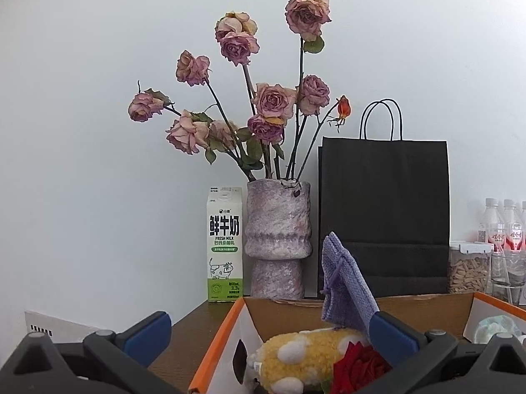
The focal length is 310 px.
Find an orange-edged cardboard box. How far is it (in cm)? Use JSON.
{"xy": [214, 345], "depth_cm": 22.5}
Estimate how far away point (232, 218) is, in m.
0.611
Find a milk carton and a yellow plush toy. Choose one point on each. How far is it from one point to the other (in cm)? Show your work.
Milk carton: pixel (224, 245), depth ≈ 61.1 cm
Yellow plush toy: pixel (302, 358), depth ≈ 23.3 cm
Offset in the image plane ≈ 14.1 cm
Depth offset = 61.1 − 23.3 = 37.8 cm
Distance = √(offset in the image plane² + depth offset²) = √(14.1² + 37.8²) = 40.3 cm
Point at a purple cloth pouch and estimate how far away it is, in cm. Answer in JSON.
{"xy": [342, 291], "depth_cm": 25.1}
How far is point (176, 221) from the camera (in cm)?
72.8
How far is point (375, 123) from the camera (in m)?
0.634
